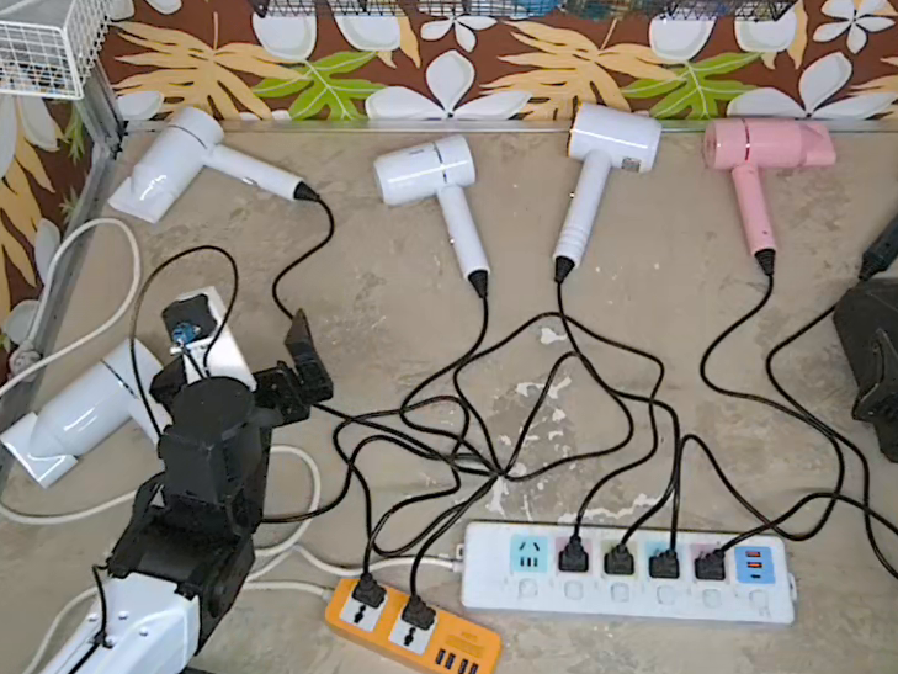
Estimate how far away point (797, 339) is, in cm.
102.6
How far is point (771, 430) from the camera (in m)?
0.95
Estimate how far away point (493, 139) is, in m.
1.23
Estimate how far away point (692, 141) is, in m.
1.22
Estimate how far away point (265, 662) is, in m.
0.81
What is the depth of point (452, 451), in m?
0.93
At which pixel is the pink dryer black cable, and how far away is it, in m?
(664, 564), 0.814 m
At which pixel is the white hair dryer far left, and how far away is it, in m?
(187, 146), 1.142 m
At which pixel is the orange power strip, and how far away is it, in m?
(446, 648), 0.792 m
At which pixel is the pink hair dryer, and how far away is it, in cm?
(747, 147), 113.5 cm
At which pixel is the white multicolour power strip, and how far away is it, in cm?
(508, 566), 83.8 cm
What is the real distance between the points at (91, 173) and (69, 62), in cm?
49.1
